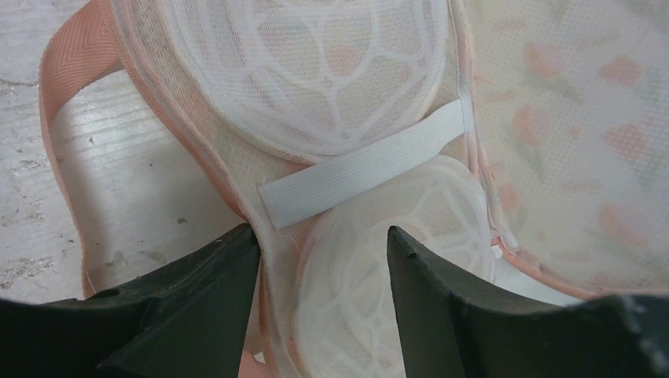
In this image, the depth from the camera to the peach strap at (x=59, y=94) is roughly 0.139 m.
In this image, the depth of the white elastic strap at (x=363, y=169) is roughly 0.181 m.
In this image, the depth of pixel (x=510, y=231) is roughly 0.243 m.
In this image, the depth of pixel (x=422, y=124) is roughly 0.198 m.
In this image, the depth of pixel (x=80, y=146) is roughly 0.145 m.
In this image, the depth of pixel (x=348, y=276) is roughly 0.188 m.
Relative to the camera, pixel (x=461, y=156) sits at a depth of 0.219 m.
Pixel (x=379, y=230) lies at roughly 0.193 m from the camera.
